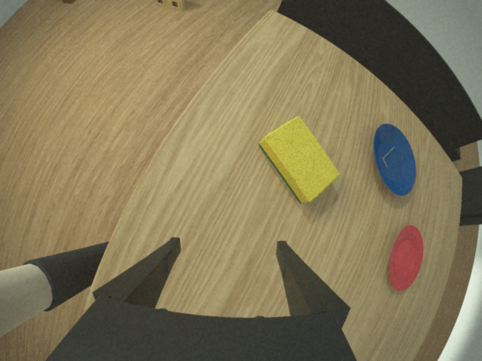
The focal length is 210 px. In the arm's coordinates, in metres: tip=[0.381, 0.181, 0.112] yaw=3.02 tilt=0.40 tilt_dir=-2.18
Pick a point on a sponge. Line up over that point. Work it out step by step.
Sponge: at (299, 160)
Spot straight below the gripper: (215, 233)
Error right in the picture ≈ 0.111 m
Error up in the picture ≈ 0.104 m
Picture right, in the arm's axes = (cos(yaw), sin(yaw)) = (cos(3.02), sin(3.02)) = (-0.993, 0.121)
Picture up, in the arm's axes = (-sin(yaw), cos(yaw)) = (-0.121, -0.993)
Move = error right × picture right + error up × picture up = 0.111 × (-0.993, 0.121) + 0.104 × (-0.121, -0.993) = (-0.123, -0.090) m
Target = tip + move = (0.381, 0.181) + (-0.123, -0.090) = (0.258, 0.091) m
Distance to move = √((-0.123)² + (-0.090)²) = 0.152 m
Lined up already (within 0.02 m)? 0.152 ≥ 0.02, so no
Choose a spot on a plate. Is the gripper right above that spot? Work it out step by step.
Plate: at (395, 160)
Spot straight below the gripper: (215, 233)
Error right in the picture ≈ 0.379 m
Error up in the picture ≈ 0.141 m
Picture right, in the arm's axes = (cos(yaw), sin(yaw)) = (cos(3.02), sin(3.02)) = (-0.993, 0.121)
Picture up, in the arm's axes = (-sin(yaw), cos(yaw)) = (-0.121, -0.993)
Move = error right × picture right + error up × picture up = 0.379 × (-0.993, 0.121) + 0.141 × (-0.121, -0.993) = (-0.393, -0.094) m
Target = tip + move = (0.381, 0.181) + (-0.393, -0.094) = (-0.012, 0.087) m
Distance to move = √((-0.393)² + (-0.094)²) = 0.404 m
Lined up (within 0.02 m)? 0.404 ≥ 0.02, so no
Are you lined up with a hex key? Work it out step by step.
Hex key: at (386, 155)
Spot straight below the gripper: (215, 233)
Error right in the picture ≈ 0.344 m
Error up in the picture ≈ 0.147 m
Picture right, in the arm's axes = (cos(yaw), sin(yaw)) = (cos(3.02), sin(3.02)) = (-0.993, 0.121)
Picture up, in the arm's axes = (-sin(yaw), cos(yaw)) = (-0.121, -0.993)
Move = error right × picture right + error up × picture up = 0.344 × (-0.993, 0.121) + 0.147 × (-0.121, -0.993) = (-0.359, -0.104) m
Target = tip + move = (0.381, 0.181) + (-0.359, -0.104) = (0.022, 0.077) m
Distance to move = √((-0.359)² + (-0.104)²) = 0.374 m
Lined up (within 0.02 m)? 0.374 ≥ 0.02, so no
